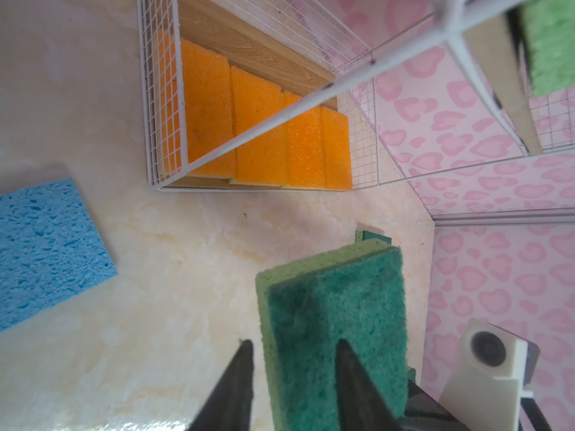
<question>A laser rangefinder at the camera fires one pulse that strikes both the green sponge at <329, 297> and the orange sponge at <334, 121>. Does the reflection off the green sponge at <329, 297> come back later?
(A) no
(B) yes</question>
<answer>A</answer>
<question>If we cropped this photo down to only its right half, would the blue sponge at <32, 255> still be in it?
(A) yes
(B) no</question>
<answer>B</answer>
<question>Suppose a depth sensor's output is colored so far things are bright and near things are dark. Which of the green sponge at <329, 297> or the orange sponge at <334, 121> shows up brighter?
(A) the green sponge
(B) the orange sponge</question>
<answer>B</answer>
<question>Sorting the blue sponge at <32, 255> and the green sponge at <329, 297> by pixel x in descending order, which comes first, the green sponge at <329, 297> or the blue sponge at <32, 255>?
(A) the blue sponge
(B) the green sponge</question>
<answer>B</answer>
